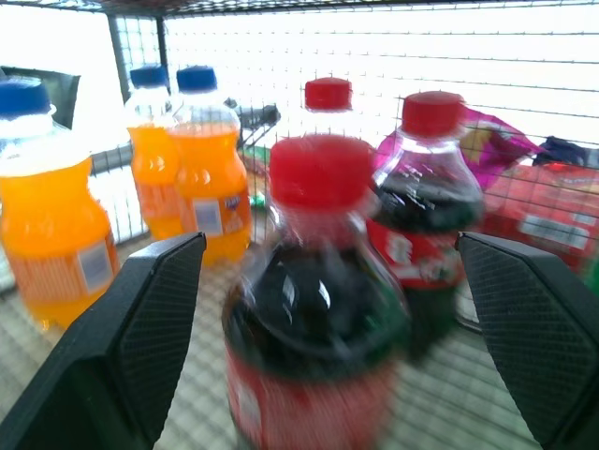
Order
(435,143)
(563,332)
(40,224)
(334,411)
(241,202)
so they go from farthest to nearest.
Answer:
(241,202) → (40,224) → (435,143) → (334,411) → (563,332)

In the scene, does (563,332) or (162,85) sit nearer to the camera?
(563,332)

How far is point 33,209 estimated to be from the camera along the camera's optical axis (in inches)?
8.46

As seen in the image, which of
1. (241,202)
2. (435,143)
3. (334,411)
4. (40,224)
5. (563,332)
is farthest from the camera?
(241,202)

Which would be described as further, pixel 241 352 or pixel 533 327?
pixel 241 352

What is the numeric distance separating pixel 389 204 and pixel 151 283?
0.148 meters

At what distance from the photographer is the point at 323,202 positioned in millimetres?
98

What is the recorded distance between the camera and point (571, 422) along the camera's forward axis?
0.203ft

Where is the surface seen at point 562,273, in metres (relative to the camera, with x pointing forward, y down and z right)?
(0.071, 0.010, 0.052)

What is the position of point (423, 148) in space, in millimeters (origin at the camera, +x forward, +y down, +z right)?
(190, -39, 66)

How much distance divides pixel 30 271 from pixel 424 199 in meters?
0.235

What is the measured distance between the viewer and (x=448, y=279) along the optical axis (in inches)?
8.16

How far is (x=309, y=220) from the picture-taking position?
0.101 metres

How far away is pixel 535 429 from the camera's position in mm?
70

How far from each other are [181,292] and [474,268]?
0.073m

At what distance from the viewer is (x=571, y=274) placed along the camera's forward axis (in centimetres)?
7.1

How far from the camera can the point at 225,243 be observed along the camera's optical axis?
1.037 ft

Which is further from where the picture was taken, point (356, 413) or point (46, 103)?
point (46, 103)

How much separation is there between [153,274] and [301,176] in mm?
44

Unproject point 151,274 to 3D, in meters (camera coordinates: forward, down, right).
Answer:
(0.071, 0.010, -0.028)

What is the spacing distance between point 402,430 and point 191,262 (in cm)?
17.2

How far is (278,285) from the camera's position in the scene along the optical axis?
105mm

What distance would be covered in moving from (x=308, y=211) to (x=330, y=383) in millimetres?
47
